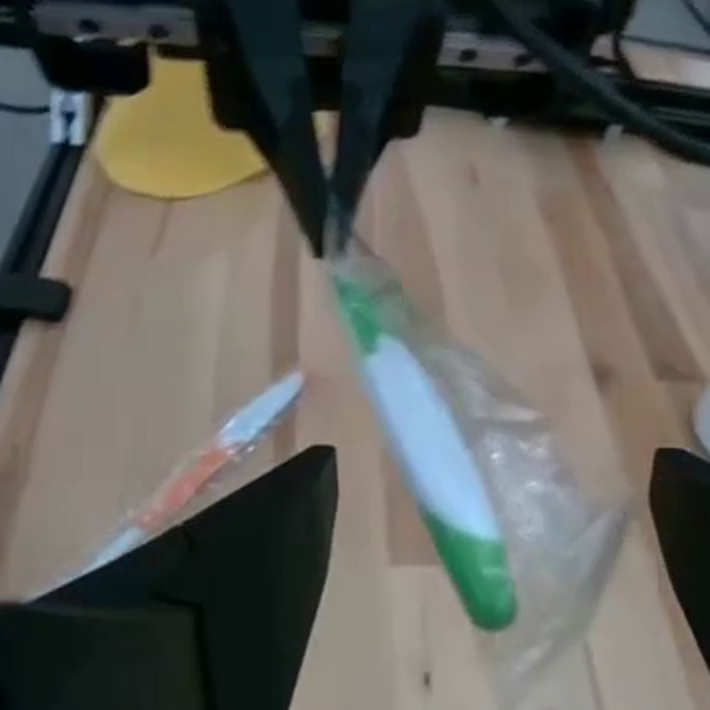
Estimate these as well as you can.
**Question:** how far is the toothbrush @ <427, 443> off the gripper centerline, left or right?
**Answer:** 1 cm to the left, roughly.

